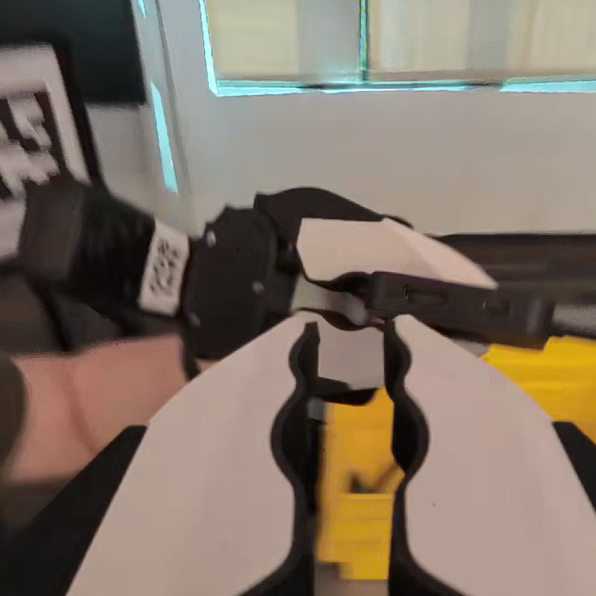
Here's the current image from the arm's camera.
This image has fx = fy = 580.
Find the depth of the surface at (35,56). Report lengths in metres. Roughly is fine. 0.89 metres
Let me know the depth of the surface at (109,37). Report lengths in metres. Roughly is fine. 1.39 metres
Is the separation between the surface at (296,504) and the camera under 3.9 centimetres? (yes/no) No
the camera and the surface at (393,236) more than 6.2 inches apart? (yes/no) Yes
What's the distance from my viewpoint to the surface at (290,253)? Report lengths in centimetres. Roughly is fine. 26 centimetres
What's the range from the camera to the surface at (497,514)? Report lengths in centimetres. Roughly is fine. 7 centimetres
